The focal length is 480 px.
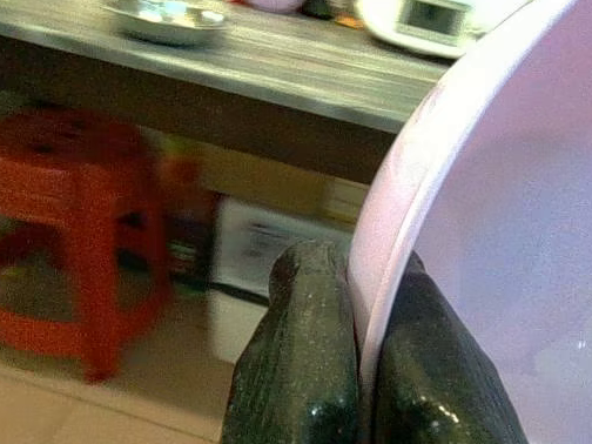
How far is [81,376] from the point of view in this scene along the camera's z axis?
0.995 metres

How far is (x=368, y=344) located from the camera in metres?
0.064

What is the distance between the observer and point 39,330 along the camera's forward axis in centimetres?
91.5

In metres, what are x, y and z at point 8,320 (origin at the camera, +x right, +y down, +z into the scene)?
(-0.559, 0.191, 0.921)

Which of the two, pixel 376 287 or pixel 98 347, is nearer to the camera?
pixel 376 287

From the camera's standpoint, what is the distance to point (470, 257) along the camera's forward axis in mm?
117

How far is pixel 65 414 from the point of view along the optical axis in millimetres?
920

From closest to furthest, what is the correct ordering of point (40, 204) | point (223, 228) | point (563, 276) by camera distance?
point (563, 276)
point (40, 204)
point (223, 228)

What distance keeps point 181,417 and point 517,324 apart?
949 millimetres

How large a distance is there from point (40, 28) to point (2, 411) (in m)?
0.741

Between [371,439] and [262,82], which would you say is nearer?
[371,439]

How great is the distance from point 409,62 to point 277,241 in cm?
47.6

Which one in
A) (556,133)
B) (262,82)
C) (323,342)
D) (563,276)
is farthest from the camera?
(262,82)

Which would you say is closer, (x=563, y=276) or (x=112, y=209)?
(x=563, y=276)

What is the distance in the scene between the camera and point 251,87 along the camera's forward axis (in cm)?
50.7

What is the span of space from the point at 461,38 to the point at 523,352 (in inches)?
30.84

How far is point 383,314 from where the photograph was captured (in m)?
0.064

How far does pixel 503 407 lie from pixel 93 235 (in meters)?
0.895

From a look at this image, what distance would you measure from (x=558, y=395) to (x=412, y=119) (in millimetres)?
104

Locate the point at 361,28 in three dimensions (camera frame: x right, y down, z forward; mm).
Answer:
(134, -395, 977)

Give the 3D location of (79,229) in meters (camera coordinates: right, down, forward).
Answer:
(-0.388, 0.014, 0.852)

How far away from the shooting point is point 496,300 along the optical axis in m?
0.126

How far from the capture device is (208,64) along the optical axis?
53.4 cm
